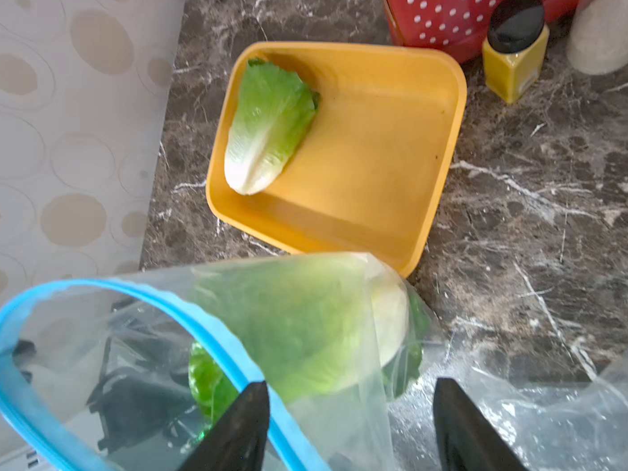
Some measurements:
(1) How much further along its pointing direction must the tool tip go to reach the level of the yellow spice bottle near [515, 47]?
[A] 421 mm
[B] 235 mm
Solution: B
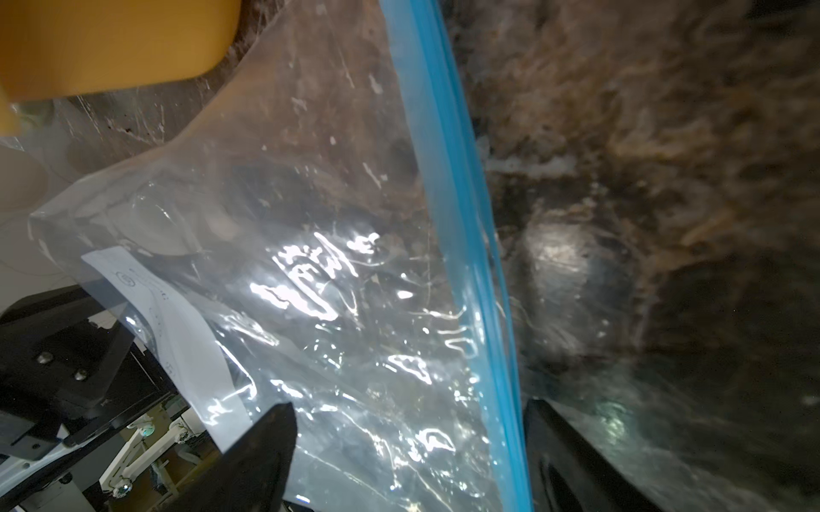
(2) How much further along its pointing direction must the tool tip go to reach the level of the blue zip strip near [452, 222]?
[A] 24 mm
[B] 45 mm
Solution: A
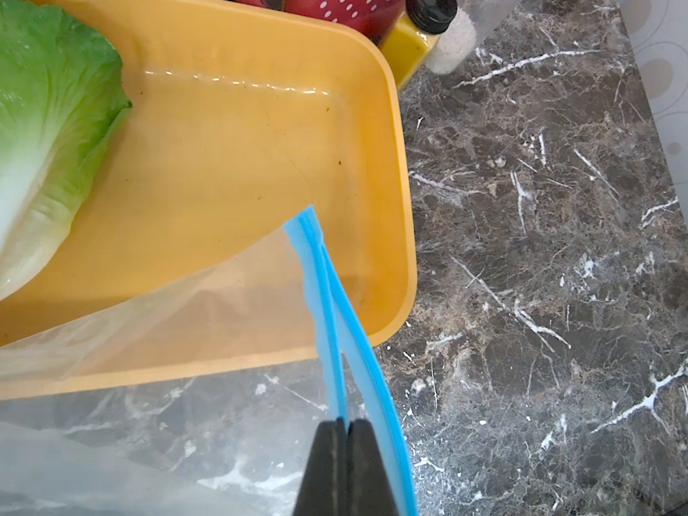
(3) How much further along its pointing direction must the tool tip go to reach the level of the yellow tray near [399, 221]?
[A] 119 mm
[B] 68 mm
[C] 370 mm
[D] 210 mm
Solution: D
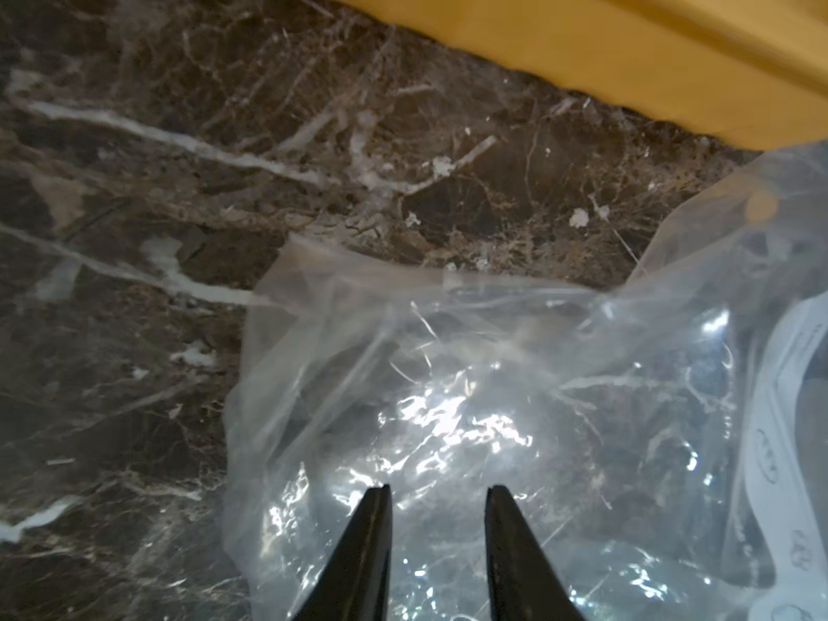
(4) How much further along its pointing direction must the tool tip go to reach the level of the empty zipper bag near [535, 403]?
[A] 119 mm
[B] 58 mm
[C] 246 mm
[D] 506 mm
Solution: B
